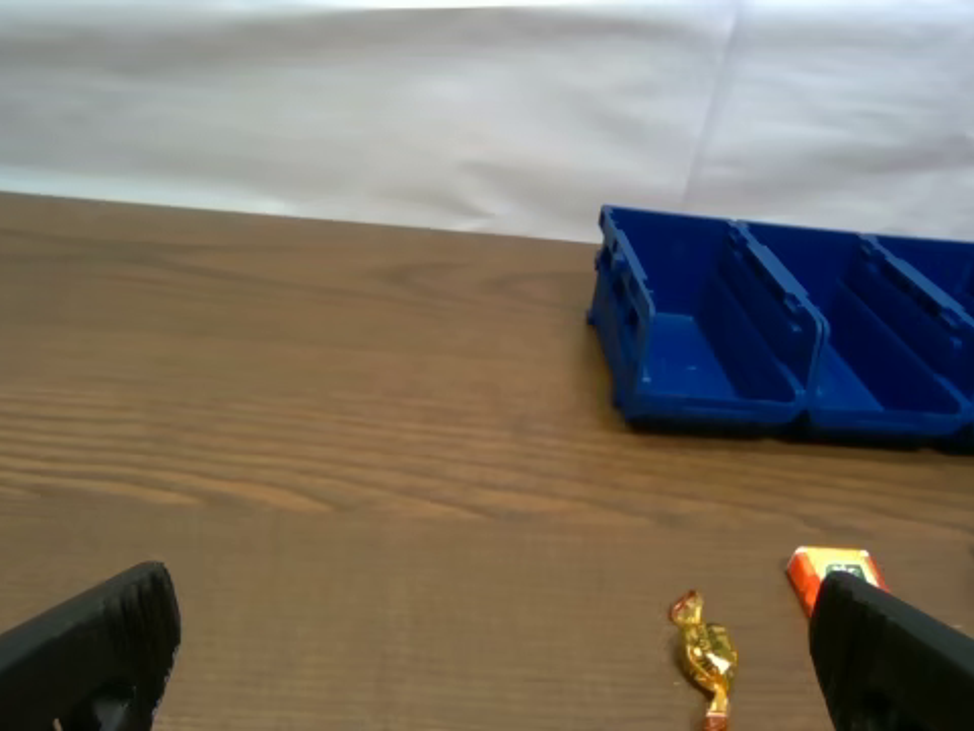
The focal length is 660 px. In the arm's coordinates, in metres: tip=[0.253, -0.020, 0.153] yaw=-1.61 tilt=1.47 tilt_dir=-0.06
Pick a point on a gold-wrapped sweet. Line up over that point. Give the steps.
Gold-wrapped sweet: pixel (703, 654)
Going straight down, the gripper lands: below the picture
Gap right in the picture ≈ 0.101 m
Gap up in the picture ≈ 0.102 m
Picture right, in the arm's axes = (cos(yaw), sin(yaw)) = (cos(-1.61), sin(-1.61)) = (-0.039, -0.999)
Picture up, in the arm's axes = (-sin(yaw), cos(yaw)) = (0.999, -0.039)
Move = gap right × picture right + gap up × picture up = 0.101 × (-0.039, -0.999) + 0.102 × (0.999, -0.039) = (0.098, -0.105) m
Target = tip + move = (0.253, -0.020) + (0.098, -0.105) = (0.351, -0.125) m
Length of the move = √(0.098² + (-0.105)²) = 0.144 m
Lined up before moving (within 0.02 m)? 0.144 ≥ 0.02, so no
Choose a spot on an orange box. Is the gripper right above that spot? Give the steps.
Orange box: pixel (816, 559)
Going straight down, the gripper lands: below the picture
Gap right in the picture ≈ 0.166 m
Gap up in the picture ≈ 0.158 m
Picture right, in the arm's axes = (cos(yaw), sin(yaw)) = (cos(-1.61), sin(-1.61)) = (-0.039, -0.999)
Picture up, in the arm's axes = (-sin(yaw), cos(yaw)) = (0.999, -0.039)
Move = gap right × picture right + gap up × picture up = 0.166 × (-0.039, -0.999) + 0.158 × (0.999, -0.039) = (0.151, -0.172) m
Target = tip + move = (0.253, -0.020) + (0.151, -0.172) = (0.404, -0.192) m
Length of the move = √(0.151² + (-0.172)²) = 0.229 m
Lined up (within 0.02 m)? 0.229 ≥ 0.02, so no
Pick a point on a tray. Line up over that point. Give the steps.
Tray: pixel (709, 403)
Going straight down, the gripper lands: below the picture
Gap right in the picture ≈ 0.128 m
Gap up in the picture ≈ 0.246 m
Picture right, in the arm's axes = (cos(yaw), sin(yaw)) = (cos(-1.61), sin(-1.61)) = (-0.039, -0.999)
Picture up, in the arm's axes = (-sin(yaw), cos(yaw)) = (0.999, -0.039)
Move = gap right × picture right + gap up × picture up = 0.128 × (-0.039, -0.999) + 0.246 × (0.999, -0.039) = (0.241, -0.137) m
Target = tip + move = (0.253, -0.020) + (0.241, -0.137) = (0.494, -0.157) m
Length of the move = √(0.241² + (-0.137)²) = 0.277 m
Lined up before moving (within 0.02 m)? 0.277 ≥ 0.02, so no
